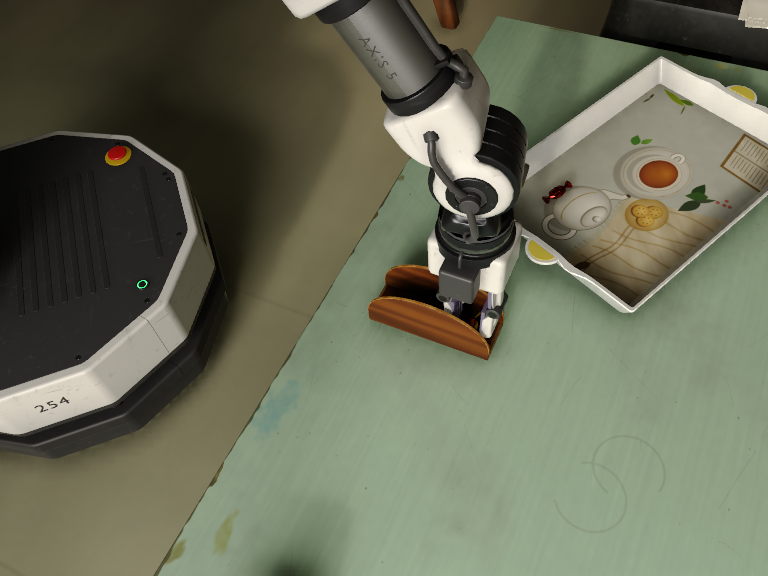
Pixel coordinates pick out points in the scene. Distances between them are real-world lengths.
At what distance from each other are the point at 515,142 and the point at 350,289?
0.333 metres

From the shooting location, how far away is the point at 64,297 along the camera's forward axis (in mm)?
1091

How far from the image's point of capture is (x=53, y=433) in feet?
3.683

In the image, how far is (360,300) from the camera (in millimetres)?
795

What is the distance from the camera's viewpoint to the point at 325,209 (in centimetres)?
149.2

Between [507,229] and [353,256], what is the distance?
0.287 meters

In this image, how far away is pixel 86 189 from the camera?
48.19 inches

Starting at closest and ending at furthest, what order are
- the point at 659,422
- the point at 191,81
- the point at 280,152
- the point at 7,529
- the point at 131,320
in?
the point at 659,422
the point at 131,320
the point at 7,529
the point at 280,152
the point at 191,81

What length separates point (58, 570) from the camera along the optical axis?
1107 mm

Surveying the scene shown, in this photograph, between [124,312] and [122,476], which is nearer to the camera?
[124,312]

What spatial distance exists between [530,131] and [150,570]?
0.865 m

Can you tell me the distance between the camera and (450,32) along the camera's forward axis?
1801 millimetres

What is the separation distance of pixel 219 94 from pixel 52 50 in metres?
0.537

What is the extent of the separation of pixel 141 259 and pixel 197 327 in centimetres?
16.0

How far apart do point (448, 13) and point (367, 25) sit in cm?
144.8

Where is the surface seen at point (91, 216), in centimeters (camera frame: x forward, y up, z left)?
(118.7, 12.0, 49.1)

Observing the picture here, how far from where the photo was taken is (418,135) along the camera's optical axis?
1.615 ft

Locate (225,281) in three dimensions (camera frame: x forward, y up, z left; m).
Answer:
(1.405, 0.013, 0.315)

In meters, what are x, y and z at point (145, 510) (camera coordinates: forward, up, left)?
(1.151, -0.362, 0.388)

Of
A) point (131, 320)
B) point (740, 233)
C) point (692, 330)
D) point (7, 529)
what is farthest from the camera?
point (7, 529)

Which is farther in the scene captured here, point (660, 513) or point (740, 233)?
point (740, 233)

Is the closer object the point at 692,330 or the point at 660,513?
the point at 660,513

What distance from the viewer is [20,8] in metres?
2.027
